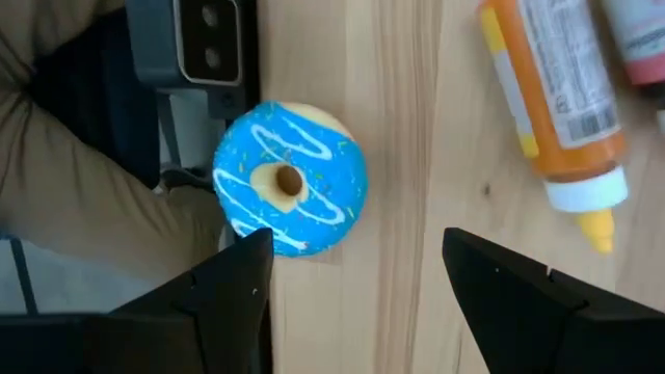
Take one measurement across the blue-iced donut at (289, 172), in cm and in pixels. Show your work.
Real span ≈ 7.9 cm
Edge pixels: (221, 143), (360, 212)
Span in the image = sqrt((360 - 221)^2 + (212 - 143)^2) = 155 px
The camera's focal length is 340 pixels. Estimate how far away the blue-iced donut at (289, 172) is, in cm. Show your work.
Distance from the camera = focal length * real span / span in the image = 340 * 7.9 / 155 = 17.3 cm
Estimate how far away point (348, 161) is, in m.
0.165
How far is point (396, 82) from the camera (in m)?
0.172
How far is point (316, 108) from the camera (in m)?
0.171
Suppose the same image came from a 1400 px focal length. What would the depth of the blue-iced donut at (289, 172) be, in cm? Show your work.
Distance from the camera = focal length * real span / span in the image = 1400 * 7.9 / 155 = 71.4 cm
